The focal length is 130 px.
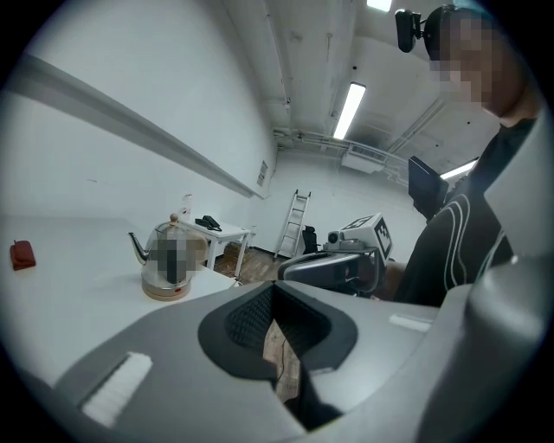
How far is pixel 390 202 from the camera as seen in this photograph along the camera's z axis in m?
3.066

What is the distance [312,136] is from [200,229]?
3.083 meters

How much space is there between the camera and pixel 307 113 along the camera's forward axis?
2207 millimetres

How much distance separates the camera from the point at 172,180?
105.2 cm

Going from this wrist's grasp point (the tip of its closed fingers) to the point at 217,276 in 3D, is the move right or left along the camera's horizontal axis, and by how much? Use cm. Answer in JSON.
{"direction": "left", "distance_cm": 24.4}

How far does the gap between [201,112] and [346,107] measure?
73.83 inches

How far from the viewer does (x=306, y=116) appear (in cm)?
228.1

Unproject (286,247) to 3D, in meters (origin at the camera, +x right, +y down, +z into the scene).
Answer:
(0.294, 0.755, 3.516)

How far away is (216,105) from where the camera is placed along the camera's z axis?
105.6 centimetres

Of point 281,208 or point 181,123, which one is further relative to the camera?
point 281,208

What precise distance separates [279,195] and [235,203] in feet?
5.005

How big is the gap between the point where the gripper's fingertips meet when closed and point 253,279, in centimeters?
222.7

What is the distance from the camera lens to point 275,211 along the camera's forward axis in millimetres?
3594

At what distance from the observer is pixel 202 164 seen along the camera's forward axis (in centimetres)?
137.7

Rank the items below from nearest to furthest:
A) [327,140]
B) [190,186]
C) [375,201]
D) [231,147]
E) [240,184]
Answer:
[190,186]
[231,147]
[240,184]
[327,140]
[375,201]

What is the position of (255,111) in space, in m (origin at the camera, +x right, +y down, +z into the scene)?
(-0.340, -1.826, 1.792)

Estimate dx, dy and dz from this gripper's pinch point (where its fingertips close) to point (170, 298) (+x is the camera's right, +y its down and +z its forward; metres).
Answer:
(-0.296, 0.158, 0.155)

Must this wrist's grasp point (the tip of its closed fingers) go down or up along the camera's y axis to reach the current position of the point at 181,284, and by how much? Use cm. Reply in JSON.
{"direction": "down", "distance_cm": 12.9}

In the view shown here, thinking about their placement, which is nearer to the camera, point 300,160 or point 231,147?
point 231,147

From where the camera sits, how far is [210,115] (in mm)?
1041

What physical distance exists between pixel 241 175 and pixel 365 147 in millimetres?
2797

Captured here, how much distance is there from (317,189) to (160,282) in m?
3.629

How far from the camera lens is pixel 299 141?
3058mm

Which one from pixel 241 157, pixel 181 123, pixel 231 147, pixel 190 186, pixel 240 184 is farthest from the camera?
pixel 240 184

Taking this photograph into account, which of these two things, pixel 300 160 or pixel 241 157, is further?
pixel 300 160

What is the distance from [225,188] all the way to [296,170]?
2284 mm

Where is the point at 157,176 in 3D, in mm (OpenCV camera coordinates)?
(-1042, -389, 876)
